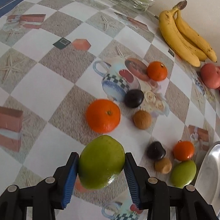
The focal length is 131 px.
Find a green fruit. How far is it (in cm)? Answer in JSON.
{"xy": [100, 163], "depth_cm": 9.4}
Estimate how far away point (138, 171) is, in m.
0.085
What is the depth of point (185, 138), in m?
0.202
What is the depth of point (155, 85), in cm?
20.6
